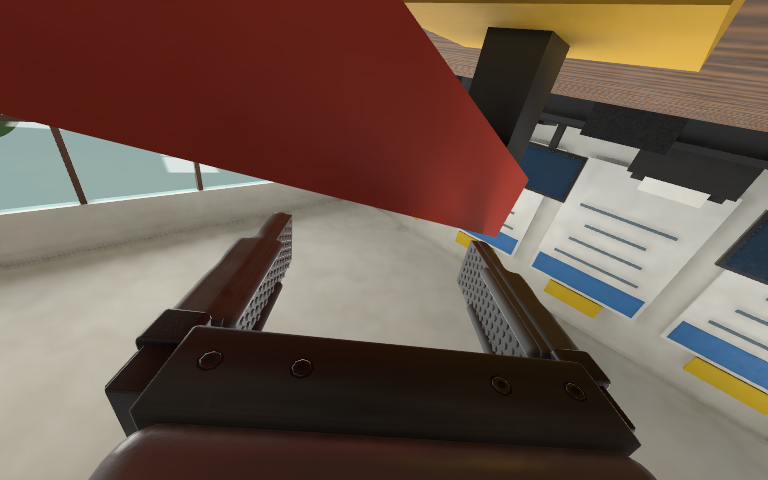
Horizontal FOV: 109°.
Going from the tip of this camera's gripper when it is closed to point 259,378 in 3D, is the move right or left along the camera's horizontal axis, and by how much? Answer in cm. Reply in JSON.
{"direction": "left", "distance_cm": 2.2}

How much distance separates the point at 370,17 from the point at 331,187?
0.105 ft

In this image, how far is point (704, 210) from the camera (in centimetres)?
262.8

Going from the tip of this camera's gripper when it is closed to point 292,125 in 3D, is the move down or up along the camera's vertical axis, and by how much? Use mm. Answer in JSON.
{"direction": "up", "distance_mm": 26}

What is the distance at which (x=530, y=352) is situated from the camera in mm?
88

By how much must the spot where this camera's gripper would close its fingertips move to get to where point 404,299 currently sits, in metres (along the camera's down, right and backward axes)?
(0.764, 0.267, -3.440)

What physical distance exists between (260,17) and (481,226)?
5.19 inches

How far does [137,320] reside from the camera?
2.655 metres

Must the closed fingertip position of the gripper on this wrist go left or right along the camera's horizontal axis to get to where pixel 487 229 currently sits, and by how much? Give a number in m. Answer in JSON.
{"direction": "right", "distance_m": 0.061}

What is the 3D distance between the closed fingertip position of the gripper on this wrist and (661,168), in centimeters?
274.0

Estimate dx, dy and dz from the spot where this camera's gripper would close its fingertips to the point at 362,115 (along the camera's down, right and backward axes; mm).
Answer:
(-32, -3, 95)

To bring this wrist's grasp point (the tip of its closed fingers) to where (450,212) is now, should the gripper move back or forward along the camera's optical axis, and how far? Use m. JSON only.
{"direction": "back", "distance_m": 0.041}

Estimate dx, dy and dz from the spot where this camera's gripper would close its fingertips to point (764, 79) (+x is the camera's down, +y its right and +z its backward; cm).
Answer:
(-19.9, 46.1, -18.2)

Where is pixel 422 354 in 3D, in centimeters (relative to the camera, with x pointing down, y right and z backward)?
(2.7, 0.9, -6.5)

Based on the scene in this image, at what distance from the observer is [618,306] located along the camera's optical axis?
3.276m

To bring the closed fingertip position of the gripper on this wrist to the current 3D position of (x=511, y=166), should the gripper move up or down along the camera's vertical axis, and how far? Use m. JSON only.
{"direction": "up", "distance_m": 0.042}

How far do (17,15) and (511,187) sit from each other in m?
0.165

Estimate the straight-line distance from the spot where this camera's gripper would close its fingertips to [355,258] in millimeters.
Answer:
4056

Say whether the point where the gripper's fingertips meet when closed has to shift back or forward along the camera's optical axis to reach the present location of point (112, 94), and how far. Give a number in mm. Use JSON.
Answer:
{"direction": "back", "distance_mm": 121}

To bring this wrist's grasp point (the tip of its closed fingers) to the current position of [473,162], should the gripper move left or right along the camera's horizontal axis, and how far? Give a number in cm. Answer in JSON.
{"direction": "right", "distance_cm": 3.6}
